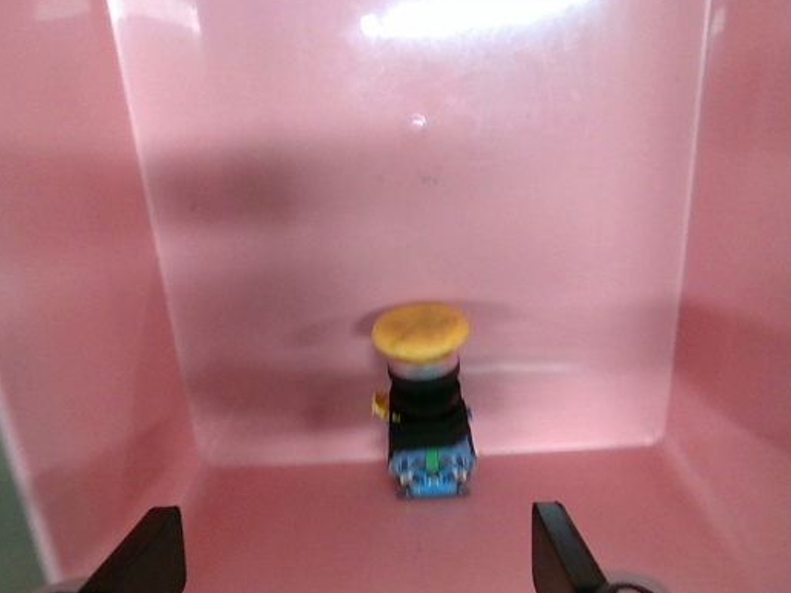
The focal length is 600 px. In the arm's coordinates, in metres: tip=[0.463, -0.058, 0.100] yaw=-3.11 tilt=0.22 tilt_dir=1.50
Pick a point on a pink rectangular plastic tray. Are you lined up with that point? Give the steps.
Pink rectangular plastic tray: at (201, 147)
Going straight down, the gripper lands at: (374, 360)
Gap right in the picture ≈ -0.064 m
Gap up in the picture ≈ 0.092 m
Picture right, in the arm's axes = (cos(yaw), sin(yaw)) = (cos(-3.11), sin(-3.11)) = (-1.000, -0.032)
Picture up, in the arm's axes = (-sin(yaw), cos(yaw)) = (0.032, -1.000)
Move = gap right × picture right + gap up × picture up = -0.064 × (-1.000, -0.032) + 0.092 × (0.032, -1.000) = (0.067, -0.090) m
Target = tip + move = (0.463, -0.058) + (0.067, -0.090) = (0.530, -0.148) m
Length of the move = √(0.067² + (-0.090)²) = 0.112 m
Lined up (within 0.02 m)? 0.112 ≥ 0.02, so no
